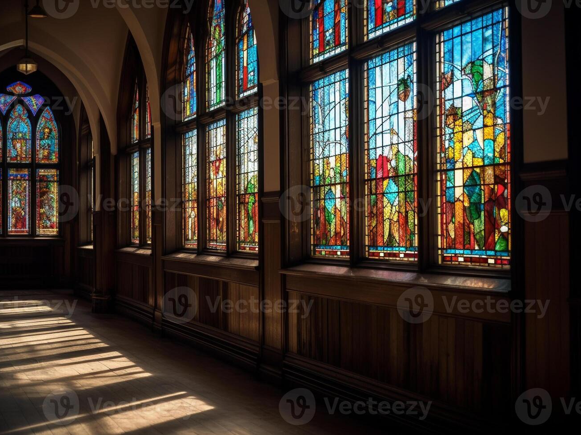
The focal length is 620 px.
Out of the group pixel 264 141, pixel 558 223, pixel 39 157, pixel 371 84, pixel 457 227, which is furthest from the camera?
pixel 39 157

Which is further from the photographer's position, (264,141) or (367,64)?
(264,141)

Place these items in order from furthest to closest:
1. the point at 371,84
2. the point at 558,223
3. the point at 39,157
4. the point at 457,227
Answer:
the point at 39,157
the point at 371,84
the point at 457,227
the point at 558,223

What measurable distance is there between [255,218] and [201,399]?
6.30 ft

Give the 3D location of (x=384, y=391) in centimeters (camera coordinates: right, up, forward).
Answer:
(62, -115, 409)

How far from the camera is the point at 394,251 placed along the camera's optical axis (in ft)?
14.1

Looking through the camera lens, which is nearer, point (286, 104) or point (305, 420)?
point (305, 420)

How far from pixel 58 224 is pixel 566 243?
1281 cm

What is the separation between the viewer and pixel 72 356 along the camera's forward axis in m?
6.47

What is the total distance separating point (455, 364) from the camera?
361 centimetres

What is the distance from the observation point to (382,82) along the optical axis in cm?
444

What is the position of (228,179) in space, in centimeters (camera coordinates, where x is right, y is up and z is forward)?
(-64, 39, 637)

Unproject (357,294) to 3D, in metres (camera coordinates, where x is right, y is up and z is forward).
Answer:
(0.47, -0.54, 4.32)

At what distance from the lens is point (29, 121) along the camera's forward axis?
13.9 m

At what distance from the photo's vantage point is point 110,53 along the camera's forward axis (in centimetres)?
957

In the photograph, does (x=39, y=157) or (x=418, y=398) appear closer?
(x=418, y=398)

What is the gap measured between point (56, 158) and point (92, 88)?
193 inches

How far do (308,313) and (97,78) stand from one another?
21.1ft

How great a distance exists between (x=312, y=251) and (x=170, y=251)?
308cm

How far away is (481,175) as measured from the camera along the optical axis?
3.64m

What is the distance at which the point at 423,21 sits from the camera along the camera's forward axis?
394 centimetres

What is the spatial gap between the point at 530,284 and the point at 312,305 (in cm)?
202

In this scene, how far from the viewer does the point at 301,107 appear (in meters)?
5.26
